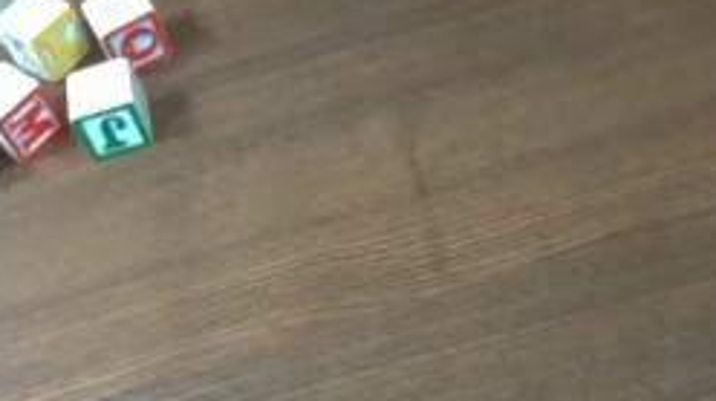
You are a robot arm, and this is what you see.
* **the teal-printed wooden letter cube at (105, 96) aperture needed (m):** 0.034
* **the teal-printed wooden letter cube at (105, 96) camera depth (m):** 0.420
